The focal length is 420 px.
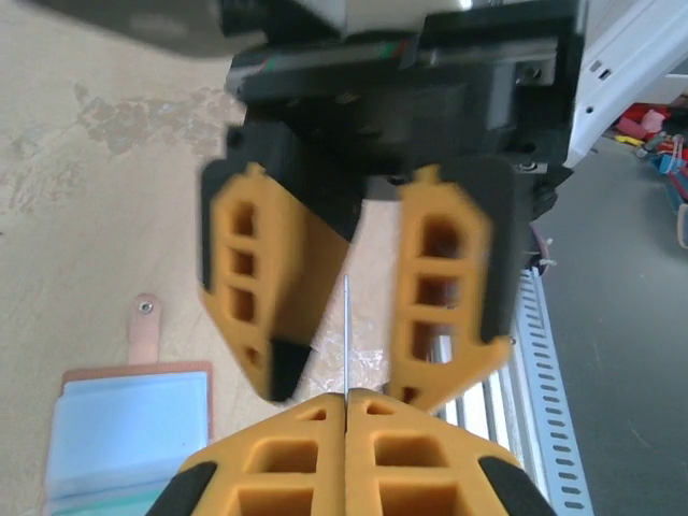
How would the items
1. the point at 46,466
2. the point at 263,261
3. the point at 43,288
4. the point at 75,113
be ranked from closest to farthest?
the point at 263,261, the point at 46,466, the point at 43,288, the point at 75,113

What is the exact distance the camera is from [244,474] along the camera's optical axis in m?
0.060

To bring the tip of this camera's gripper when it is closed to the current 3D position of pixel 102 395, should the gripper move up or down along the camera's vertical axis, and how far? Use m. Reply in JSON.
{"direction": "down", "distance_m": 0.064}

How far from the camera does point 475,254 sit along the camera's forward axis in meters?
0.090

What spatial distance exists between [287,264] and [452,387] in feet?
0.177

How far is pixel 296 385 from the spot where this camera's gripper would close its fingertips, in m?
0.039

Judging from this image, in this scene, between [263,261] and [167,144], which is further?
[167,144]

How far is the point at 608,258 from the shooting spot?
53.7 cm

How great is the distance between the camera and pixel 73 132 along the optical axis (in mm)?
430

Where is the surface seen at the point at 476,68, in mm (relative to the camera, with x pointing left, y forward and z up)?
(-30, 91, 41)

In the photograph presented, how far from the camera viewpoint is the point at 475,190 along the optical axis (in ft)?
0.293

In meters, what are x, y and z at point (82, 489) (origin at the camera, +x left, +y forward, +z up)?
(0.164, 0.264, -0.149)

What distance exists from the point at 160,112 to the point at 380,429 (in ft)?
1.633

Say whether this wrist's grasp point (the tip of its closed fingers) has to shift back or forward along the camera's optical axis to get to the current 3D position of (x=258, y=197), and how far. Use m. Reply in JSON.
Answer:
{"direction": "forward", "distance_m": 0.019}

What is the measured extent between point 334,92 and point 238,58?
37 millimetres

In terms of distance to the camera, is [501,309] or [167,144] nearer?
[501,309]

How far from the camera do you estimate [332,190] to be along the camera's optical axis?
142 millimetres

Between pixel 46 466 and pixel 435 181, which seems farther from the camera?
pixel 46 466

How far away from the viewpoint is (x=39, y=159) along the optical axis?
1.317 ft

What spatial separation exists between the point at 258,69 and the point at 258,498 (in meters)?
0.104

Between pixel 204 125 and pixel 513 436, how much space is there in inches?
17.92

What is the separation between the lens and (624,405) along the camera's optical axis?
16.40 inches

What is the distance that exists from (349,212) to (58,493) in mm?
267

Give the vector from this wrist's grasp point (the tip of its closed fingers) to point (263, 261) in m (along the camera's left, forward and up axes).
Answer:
(0.021, 0.021, 0.032)

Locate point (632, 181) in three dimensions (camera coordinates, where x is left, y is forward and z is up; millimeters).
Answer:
(-464, 656, 117)

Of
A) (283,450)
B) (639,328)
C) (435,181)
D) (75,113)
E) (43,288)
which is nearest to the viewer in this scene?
(283,450)

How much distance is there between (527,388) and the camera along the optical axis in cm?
39.9
